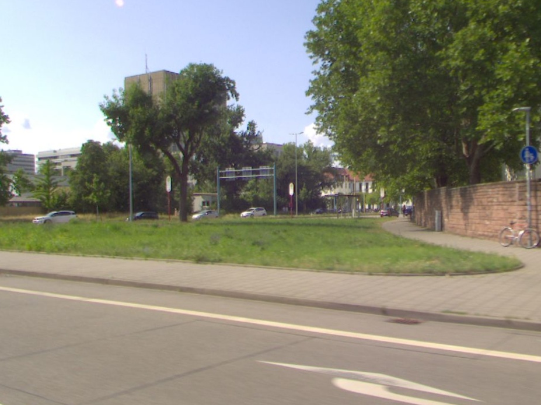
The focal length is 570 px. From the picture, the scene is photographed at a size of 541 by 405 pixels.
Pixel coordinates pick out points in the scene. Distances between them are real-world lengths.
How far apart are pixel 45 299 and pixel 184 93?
97.3ft

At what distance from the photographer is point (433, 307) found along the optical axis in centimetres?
905

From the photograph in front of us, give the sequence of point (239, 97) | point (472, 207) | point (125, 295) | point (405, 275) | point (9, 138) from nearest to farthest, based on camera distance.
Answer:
point (125, 295), point (405, 275), point (472, 207), point (239, 97), point (9, 138)

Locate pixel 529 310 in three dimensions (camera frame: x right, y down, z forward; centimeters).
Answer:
(406, 163, 862)

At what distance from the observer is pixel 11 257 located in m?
18.8

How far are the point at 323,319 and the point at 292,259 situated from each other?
19.6 feet

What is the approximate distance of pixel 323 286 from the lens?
11.4m

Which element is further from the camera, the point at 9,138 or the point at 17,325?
the point at 9,138

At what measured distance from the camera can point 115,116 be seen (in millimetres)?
39783

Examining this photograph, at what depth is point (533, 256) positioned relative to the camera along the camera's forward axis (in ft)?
54.8

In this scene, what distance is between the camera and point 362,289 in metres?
10.9

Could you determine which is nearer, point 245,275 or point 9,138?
point 245,275

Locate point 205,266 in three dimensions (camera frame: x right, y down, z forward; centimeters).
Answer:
(-164, 161, 1513)

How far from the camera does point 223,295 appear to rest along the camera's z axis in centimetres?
1124

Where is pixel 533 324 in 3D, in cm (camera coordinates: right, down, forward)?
(368, 165, 769)

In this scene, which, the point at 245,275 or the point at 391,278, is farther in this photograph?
the point at 245,275

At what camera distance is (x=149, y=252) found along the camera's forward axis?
18.0 metres

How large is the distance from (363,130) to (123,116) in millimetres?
16678

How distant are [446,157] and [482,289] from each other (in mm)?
30935

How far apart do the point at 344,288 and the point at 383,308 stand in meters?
2.08

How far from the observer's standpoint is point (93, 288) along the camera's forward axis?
1283cm

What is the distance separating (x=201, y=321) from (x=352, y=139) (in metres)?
25.8

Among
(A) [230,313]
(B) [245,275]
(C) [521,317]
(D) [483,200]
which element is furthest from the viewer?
(D) [483,200]
